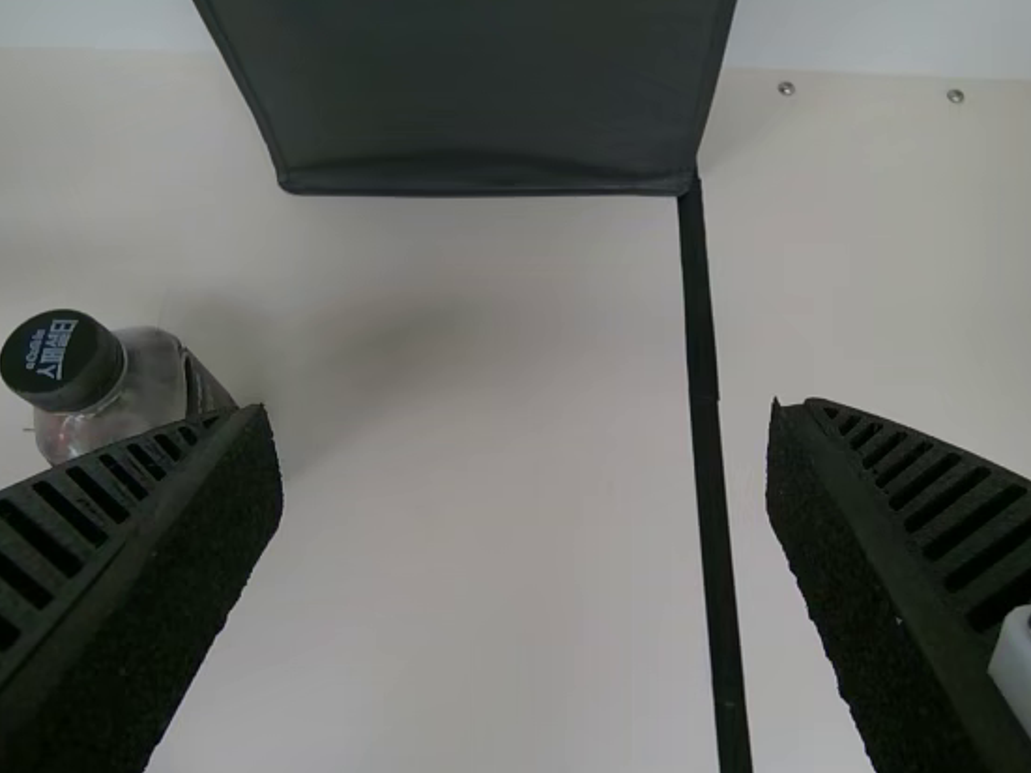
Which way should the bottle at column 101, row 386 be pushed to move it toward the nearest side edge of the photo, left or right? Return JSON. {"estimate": "left"}
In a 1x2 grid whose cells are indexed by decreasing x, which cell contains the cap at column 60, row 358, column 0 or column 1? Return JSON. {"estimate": "column 1"}
